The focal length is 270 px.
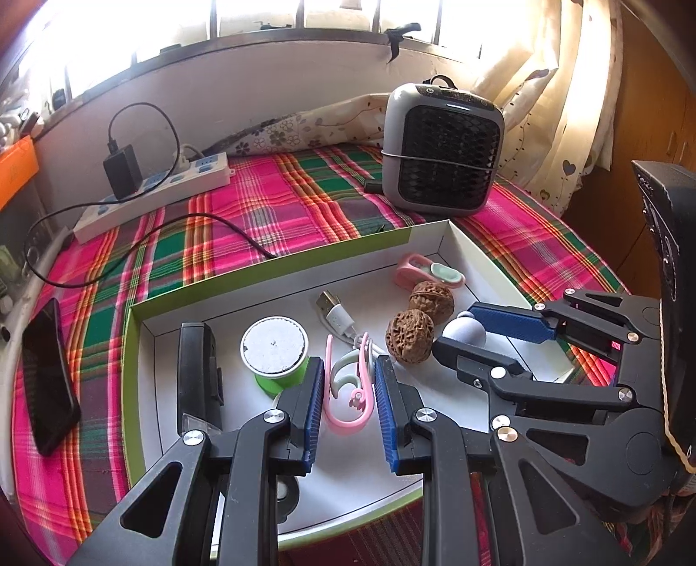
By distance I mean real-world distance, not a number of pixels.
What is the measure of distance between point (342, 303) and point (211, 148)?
1.221ft

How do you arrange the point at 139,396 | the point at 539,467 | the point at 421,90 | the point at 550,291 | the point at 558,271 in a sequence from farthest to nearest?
the point at 558,271, the point at 550,291, the point at 421,90, the point at 139,396, the point at 539,467

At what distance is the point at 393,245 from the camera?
7.59 inches

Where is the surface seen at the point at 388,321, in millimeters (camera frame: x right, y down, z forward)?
(26, 17, 175)

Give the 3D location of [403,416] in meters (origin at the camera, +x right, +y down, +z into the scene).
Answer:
(0.018, 0.039, 0.078)

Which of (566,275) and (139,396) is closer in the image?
(139,396)

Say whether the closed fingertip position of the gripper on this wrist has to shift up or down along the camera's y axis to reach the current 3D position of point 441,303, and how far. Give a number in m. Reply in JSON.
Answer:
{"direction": "up", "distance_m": 0.030}

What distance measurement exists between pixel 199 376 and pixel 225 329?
0.167 feet

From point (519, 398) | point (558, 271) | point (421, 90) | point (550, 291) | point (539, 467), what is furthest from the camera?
point (558, 271)

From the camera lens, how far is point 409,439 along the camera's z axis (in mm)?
73

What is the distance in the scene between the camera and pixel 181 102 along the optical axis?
27.8 centimetres

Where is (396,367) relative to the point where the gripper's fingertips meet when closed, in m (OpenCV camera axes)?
(0.029, 0.008, 0.024)

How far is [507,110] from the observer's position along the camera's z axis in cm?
34.0

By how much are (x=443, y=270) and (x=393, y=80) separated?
0.44 metres

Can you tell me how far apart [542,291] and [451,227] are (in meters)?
0.11

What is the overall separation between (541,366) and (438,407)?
0.253ft

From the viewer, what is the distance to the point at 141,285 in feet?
0.61

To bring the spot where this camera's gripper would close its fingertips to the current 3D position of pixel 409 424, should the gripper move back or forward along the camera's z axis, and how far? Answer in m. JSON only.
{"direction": "back", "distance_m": 0.054}

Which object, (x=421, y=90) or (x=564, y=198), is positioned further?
(x=564, y=198)

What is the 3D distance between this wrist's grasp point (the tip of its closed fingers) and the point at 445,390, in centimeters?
6.4

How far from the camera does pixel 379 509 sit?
0.08 metres

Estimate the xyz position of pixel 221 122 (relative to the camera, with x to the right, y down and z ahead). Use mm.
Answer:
(-206, -282, 334)

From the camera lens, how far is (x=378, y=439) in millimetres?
127

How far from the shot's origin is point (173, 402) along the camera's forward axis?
0.422 ft

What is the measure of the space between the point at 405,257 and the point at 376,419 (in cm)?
11.2

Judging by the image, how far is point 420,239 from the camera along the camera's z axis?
0.20 m

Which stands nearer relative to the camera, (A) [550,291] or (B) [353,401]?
(B) [353,401]
